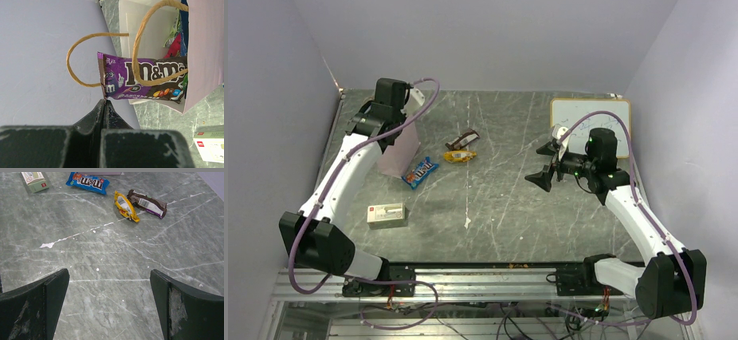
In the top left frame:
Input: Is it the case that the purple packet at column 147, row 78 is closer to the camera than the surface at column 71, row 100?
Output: Yes.
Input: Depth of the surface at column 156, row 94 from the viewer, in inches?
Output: 6.1 in.
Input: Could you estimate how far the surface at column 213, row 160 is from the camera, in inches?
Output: 11.7 in.
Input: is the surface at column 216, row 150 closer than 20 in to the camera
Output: Yes.
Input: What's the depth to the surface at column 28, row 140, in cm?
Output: 3.2 cm.
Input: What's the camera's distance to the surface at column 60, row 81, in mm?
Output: 397 mm.
